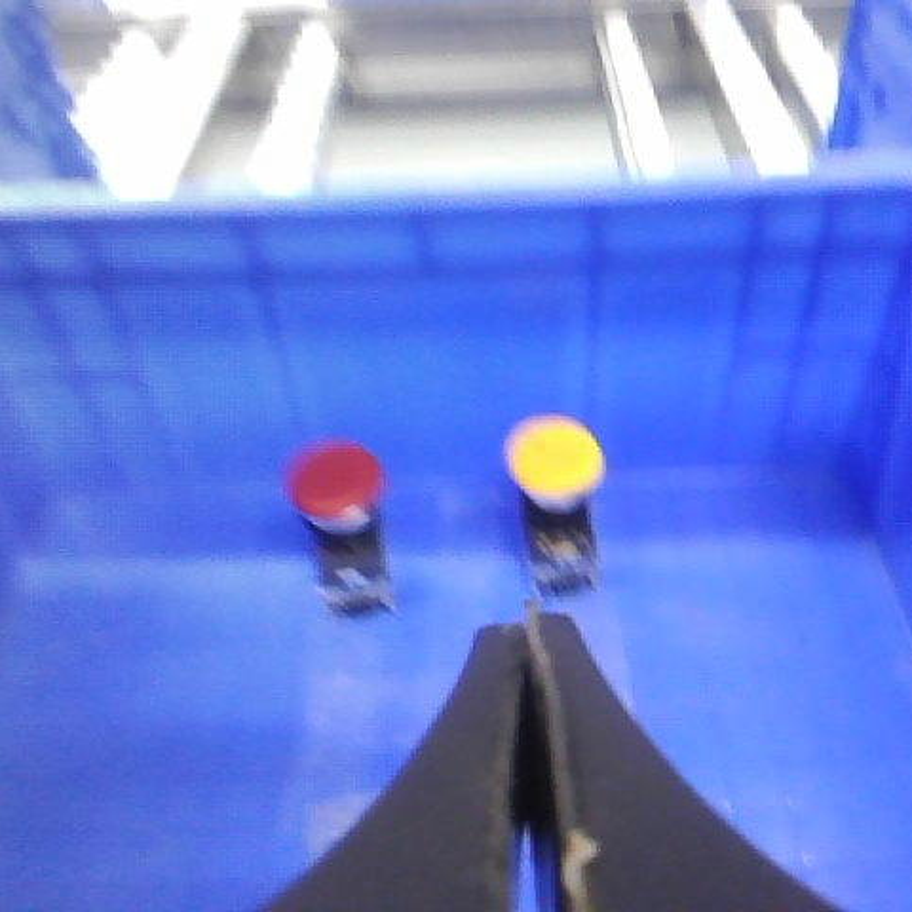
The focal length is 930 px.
Prompt: The yellow button at pixel column 555, row 456 stays where it is. Does the red button at pixel column 335, row 475 need to be moved left or right to reach it?
Response: Right

Prompt: With fingers that open to 80 mm, is the yellow button at pixel column 555, row 456 narrow enough for the gripper to close around it?
Response: Yes

Prompt: is the red button at pixel column 335, row 475 more than 20 mm across
Response: Yes

